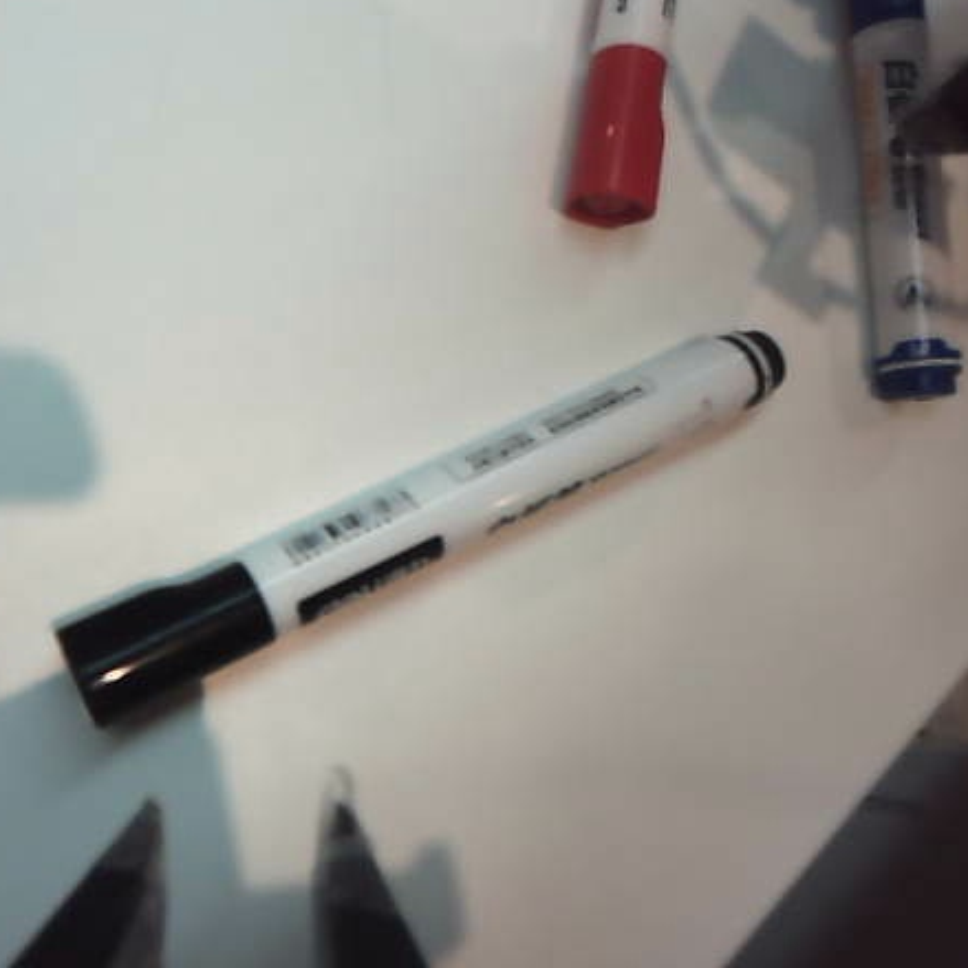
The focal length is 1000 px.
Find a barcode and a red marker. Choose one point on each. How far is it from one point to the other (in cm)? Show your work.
Barcode: pixel (380, 510), depth ~ 17.0 cm
Red marker: pixel (616, 175), depth ~ 18.7 cm
Gap across the image ~ 7.6 cm
Depth gap = 18.7 - 17.0 = 1.7 cm
Distance = sqrt(gap across the image**2 + depth gap**2) = sqrt(7.6**2 + 1.7**2) = 7.8 cm
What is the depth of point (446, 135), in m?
0.192
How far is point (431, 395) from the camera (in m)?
0.185
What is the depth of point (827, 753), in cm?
20.1
